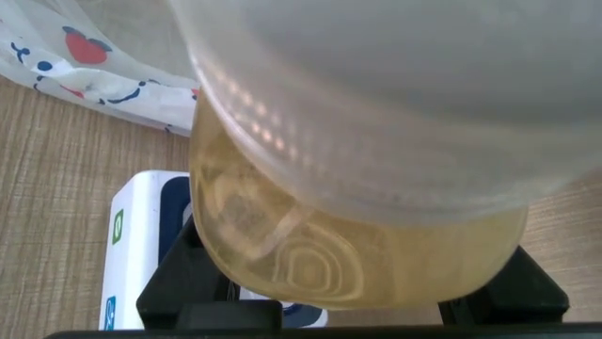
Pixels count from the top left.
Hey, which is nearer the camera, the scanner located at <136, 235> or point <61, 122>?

That would be the scanner located at <136, 235>.

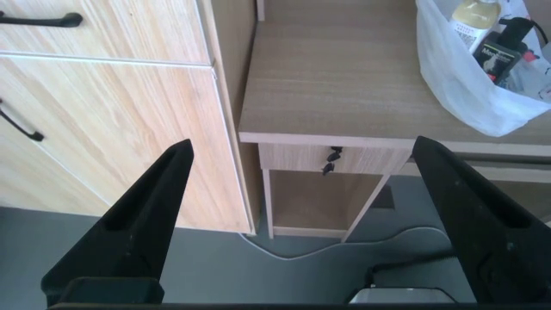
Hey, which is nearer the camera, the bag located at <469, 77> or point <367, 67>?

That would be the bag located at <469, 77>.

